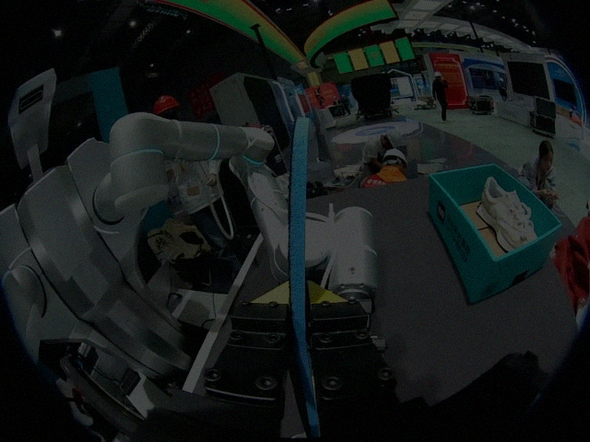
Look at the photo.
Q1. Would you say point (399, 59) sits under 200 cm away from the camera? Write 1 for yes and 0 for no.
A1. 0

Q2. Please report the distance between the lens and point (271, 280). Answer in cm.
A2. ~55.9 cm

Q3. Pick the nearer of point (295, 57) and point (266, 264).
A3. point (266, 264)

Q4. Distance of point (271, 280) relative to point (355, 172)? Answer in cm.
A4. ~257.2 cm

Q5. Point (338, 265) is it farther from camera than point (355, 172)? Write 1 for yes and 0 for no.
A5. 0

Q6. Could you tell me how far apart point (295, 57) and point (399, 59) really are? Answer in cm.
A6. ~414.9 cm

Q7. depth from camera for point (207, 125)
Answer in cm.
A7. ~40.8 cm

